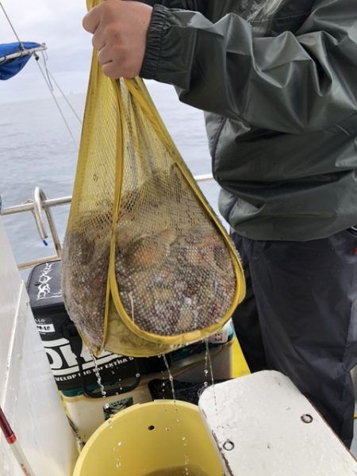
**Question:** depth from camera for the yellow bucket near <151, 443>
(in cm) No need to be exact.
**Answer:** The depth is 148 cm.

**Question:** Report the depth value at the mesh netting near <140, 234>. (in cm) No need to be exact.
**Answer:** It's 101 cm away.

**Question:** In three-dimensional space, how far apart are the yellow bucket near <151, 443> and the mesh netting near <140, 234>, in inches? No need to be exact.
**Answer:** ~27 in

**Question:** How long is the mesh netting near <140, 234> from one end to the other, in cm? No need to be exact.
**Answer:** Around 49 cm, longest side.

